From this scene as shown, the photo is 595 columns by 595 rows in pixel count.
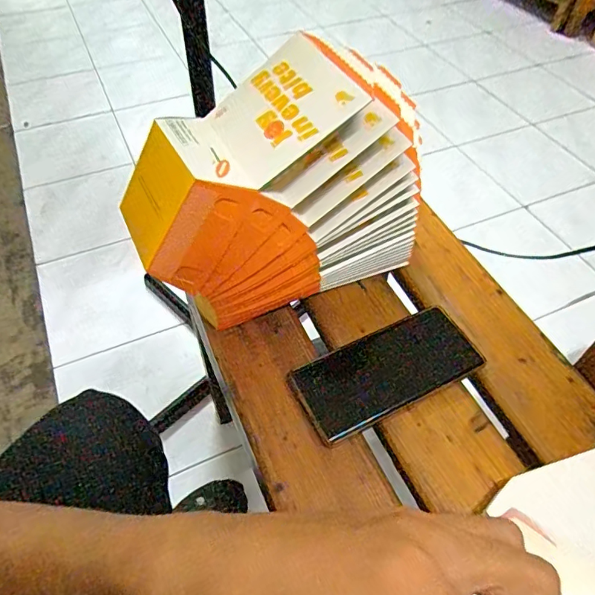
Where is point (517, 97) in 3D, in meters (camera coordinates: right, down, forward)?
(0.806, -0.733, 1.739)

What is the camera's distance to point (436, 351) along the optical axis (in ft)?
1.42

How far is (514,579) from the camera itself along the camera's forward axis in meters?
0.16

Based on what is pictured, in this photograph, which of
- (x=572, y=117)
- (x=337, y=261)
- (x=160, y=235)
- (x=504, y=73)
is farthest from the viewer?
(x=504, y=73)

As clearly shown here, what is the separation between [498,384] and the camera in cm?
41.8

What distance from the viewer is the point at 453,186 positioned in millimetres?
1337

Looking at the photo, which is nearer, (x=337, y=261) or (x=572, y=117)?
(x=337, y=261)

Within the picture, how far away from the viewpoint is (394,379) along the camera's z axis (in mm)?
417

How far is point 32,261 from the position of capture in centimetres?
114.1

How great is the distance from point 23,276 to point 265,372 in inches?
36.45

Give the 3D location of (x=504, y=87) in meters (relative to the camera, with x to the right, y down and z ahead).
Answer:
(0.779, -0.792, 1.788)

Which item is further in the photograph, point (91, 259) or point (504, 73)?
point (504, 73)

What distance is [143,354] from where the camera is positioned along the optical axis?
98.0 centimetres

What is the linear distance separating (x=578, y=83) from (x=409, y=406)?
1.80 m

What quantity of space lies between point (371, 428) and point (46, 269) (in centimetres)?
98.3

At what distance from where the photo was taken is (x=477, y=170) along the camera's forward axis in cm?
135.6

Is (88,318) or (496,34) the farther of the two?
(496,34)

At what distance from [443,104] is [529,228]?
0.67 m

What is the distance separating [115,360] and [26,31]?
1725 mm

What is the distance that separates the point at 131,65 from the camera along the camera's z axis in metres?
2.12

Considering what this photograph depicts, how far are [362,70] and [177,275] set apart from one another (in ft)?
0.73

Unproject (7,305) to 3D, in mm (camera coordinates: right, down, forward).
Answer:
(-638, 17, 1037)

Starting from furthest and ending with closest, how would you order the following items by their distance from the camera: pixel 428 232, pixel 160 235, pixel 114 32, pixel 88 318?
pixel 114 32, pixel 88 318, pixel 428 232, pixel 160 235
